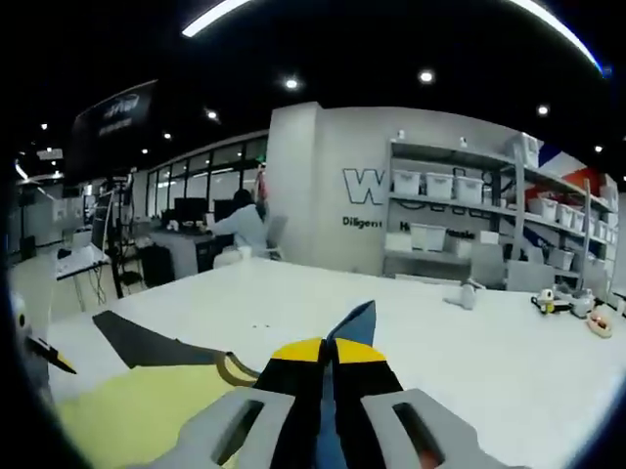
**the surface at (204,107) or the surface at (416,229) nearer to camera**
the surface at (416,229)

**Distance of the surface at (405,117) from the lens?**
2.23 m

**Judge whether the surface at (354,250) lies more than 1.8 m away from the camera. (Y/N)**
Y

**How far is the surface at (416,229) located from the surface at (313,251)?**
1.39 m

